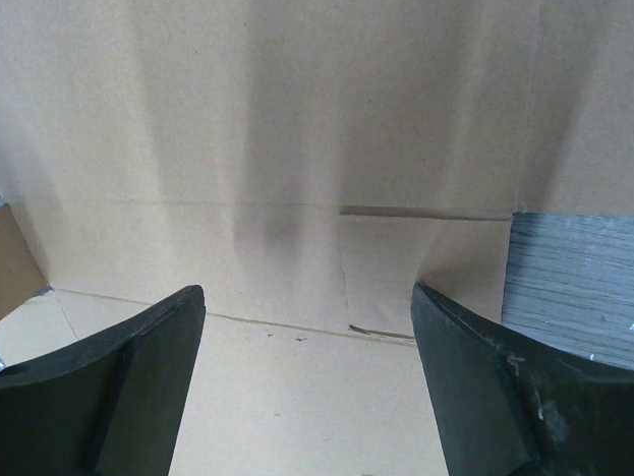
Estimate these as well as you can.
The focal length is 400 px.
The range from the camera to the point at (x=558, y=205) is 119 millimeters.
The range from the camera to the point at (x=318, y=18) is 119 millimeters.
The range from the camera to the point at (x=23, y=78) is 171 millimeters.
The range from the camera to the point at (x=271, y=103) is 136 millimeters.
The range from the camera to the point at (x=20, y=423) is 56 millimeters.
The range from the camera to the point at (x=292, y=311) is 178 millimeters.
